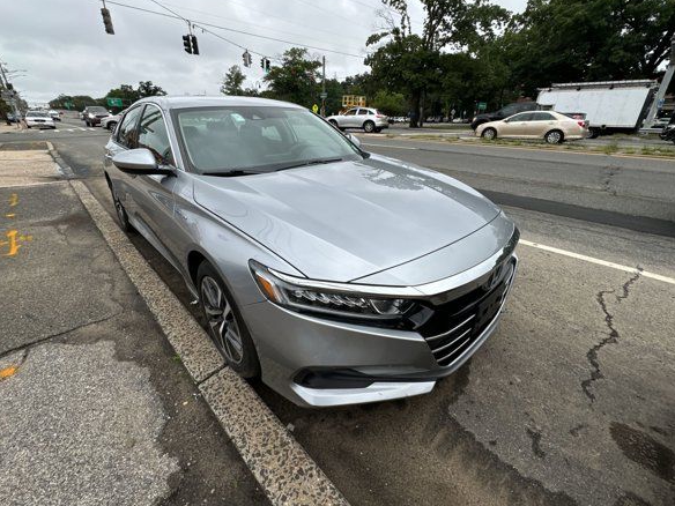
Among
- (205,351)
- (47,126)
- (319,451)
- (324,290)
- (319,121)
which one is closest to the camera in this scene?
(324,290)

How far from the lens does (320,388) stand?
4.95ft

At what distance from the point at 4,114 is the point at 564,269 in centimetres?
7167

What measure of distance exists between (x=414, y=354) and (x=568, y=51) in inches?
1780

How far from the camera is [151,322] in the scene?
2597 millimetres

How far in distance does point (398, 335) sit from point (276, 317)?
52 cm

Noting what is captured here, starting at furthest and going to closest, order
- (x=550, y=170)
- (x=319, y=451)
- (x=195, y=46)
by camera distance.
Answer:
(x=195, y=46) > (x=550, y=170) > (x=319, y=451)

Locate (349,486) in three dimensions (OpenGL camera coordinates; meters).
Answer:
(0.05, -1.03, -1.57)

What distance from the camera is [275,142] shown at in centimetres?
276

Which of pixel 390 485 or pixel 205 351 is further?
pixel 205 351

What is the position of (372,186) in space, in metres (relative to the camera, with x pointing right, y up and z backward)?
(0.22, 0.42, -2.20)

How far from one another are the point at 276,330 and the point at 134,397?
1.08 metres

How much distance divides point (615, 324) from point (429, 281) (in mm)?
2099

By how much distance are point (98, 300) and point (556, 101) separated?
90.8ft

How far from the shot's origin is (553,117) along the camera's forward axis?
1507 cm

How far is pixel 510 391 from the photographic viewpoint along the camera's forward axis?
2048mm

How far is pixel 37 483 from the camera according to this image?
150 centimetres

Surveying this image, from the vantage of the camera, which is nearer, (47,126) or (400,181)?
(400,181)

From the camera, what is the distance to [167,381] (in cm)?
207

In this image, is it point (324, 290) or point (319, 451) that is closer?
point (324, 290)

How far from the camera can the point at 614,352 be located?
2366 millimetres

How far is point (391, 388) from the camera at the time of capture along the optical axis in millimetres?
1505

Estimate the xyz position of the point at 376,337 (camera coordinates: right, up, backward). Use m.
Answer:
(0.16, -0.34, -1.43)
